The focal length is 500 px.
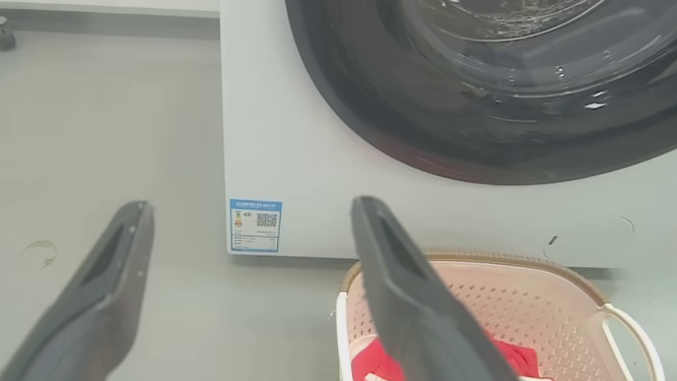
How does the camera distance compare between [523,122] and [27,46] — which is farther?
[27,46]

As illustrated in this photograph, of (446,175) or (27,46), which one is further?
(27,46)

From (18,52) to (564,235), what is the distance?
1197mm

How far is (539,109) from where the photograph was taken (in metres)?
0.526

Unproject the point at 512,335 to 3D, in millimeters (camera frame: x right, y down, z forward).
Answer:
(227, 192, 702)

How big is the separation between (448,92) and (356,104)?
3.54 inches

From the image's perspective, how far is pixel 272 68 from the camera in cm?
49.0

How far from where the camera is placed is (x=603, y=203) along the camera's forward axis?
2.258 feet

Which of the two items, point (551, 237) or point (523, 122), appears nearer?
point (523, 122)

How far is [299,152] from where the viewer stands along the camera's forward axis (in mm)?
578

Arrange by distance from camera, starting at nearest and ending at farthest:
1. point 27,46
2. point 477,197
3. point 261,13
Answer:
point 261,13 → point 477,197 → point 27,46

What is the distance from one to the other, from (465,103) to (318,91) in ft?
0.479

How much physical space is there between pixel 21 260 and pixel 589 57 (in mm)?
762

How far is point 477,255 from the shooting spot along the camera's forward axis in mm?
622

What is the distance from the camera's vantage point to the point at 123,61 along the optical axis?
1115 millimetres

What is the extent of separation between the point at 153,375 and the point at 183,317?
0.088m

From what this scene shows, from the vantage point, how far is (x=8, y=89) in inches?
38.46

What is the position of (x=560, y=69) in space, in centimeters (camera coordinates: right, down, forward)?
(21.5, -11.8, 51.7)

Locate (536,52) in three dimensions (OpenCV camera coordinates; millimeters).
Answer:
(192, -135, 514)

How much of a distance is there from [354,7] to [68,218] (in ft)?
1.917

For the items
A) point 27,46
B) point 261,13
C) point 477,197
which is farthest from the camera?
point 27,46

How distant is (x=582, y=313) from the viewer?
62.2 cm

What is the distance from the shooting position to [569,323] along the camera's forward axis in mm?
639
